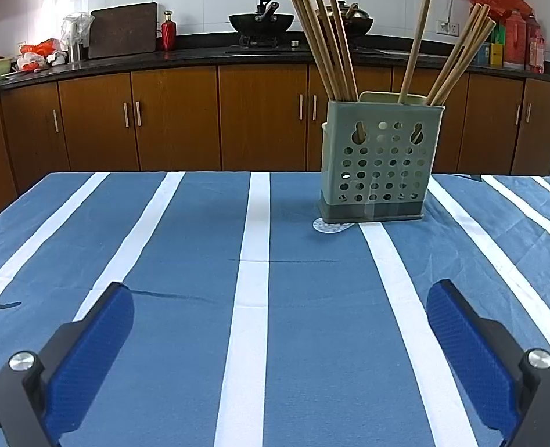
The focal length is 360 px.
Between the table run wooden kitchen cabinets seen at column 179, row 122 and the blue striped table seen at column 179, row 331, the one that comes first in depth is the blue striped table.
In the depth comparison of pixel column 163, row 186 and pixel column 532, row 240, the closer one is pixel column 532, row 240.
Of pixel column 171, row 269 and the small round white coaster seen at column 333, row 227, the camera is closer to pixel column 171, row 269.
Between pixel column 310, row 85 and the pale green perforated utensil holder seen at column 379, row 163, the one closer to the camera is the pale green perforated utensil holder seen at column 379, row 163.
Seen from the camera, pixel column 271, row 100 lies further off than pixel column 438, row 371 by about 118.1 cm.
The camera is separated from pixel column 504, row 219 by 40.0 cm.
